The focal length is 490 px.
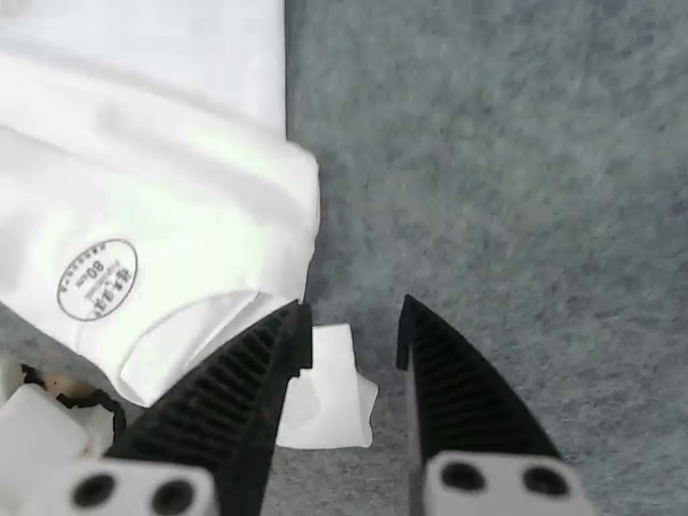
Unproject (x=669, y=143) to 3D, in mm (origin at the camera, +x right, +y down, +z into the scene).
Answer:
(111, -36, 164)

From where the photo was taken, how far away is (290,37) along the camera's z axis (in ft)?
0.519

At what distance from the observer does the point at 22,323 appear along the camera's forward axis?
8.91 inches

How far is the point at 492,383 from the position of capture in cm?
9.9

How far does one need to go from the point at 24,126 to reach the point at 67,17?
0.046 meters

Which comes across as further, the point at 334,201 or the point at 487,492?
the point at 334,201

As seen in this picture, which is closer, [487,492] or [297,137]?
[487,492]

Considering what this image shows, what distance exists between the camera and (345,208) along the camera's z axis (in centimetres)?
18.6

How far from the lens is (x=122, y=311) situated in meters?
0.195

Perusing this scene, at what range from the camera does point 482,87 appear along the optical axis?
0.526 ft

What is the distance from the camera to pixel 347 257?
0.197 meters

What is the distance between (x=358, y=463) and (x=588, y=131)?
193mm

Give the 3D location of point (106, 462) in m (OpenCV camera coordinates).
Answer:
(-0.037, 0.033, 0.078)

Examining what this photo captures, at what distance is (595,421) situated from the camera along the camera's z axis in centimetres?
22.7

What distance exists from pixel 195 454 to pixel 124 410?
0.658ft

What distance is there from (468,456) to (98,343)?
16.7 centimetres

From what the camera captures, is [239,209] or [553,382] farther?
[553,382]
